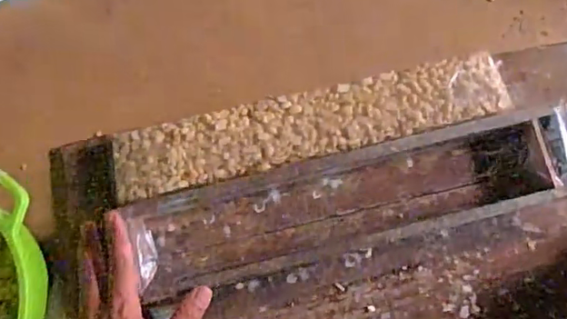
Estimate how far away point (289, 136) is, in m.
0.482
